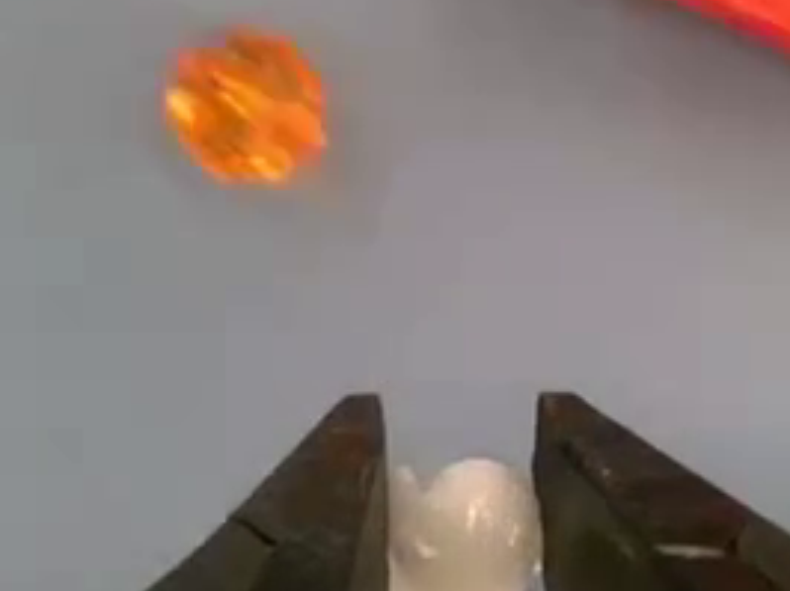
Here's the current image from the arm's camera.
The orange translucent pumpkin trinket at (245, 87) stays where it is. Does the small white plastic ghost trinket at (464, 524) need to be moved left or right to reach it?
Left.
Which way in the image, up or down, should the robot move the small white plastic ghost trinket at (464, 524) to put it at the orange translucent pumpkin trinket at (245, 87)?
Up.
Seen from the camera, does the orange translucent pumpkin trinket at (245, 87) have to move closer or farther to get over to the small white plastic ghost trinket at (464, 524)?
Closer.
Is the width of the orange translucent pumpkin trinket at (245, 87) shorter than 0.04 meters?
Yes.
